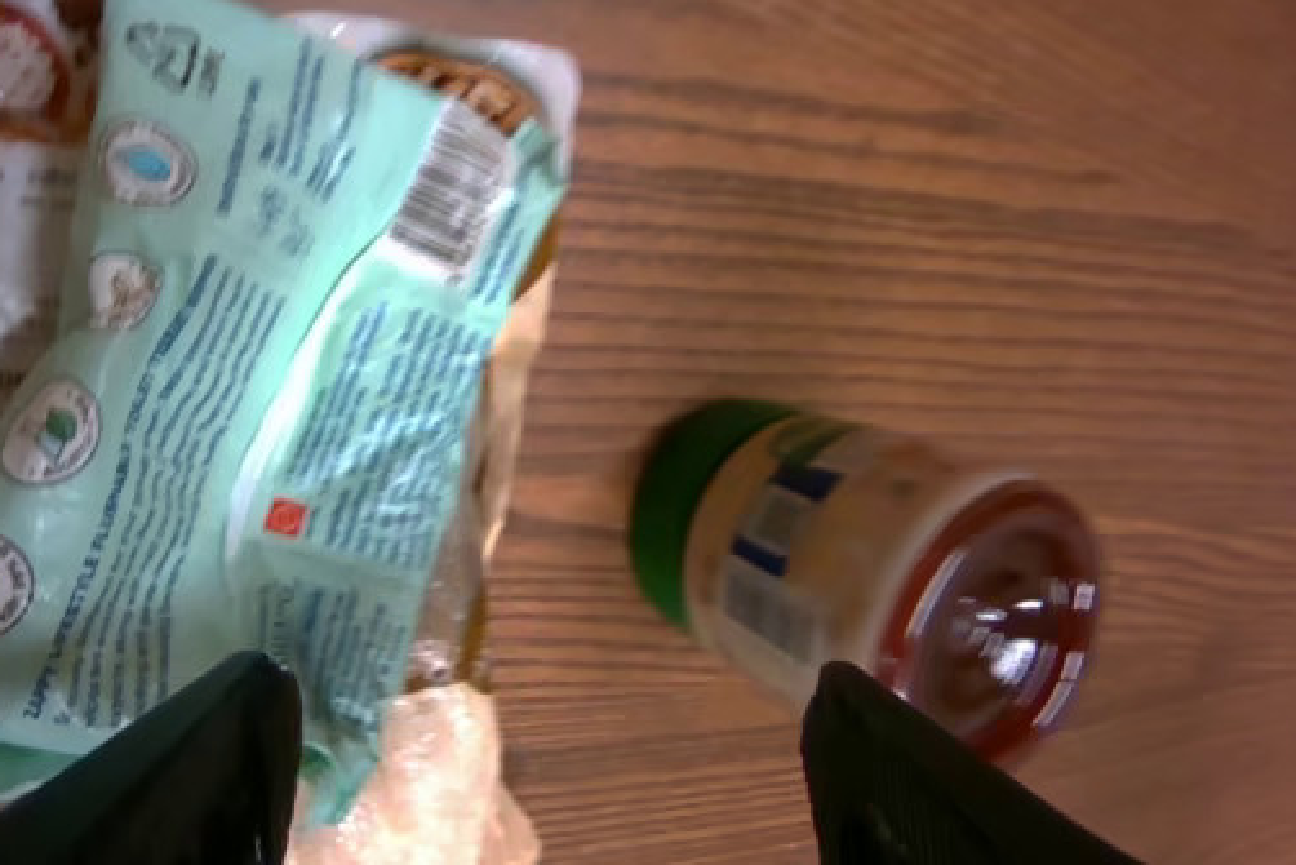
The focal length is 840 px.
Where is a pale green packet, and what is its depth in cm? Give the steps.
Location: (200, 517)
Edge pixels: (35, 367), (442, 533)
Span in pixels = sqrt((442 - 35)**2 + (533 - 367)**2) = 440 px
Real span ~ 6.5 cm
Depth = focal length * real span / span in pixels = 840 * 6.5 / 440 = 12.4 cm
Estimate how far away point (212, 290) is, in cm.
11.4
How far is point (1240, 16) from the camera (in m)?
0.298
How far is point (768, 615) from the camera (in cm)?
16.9
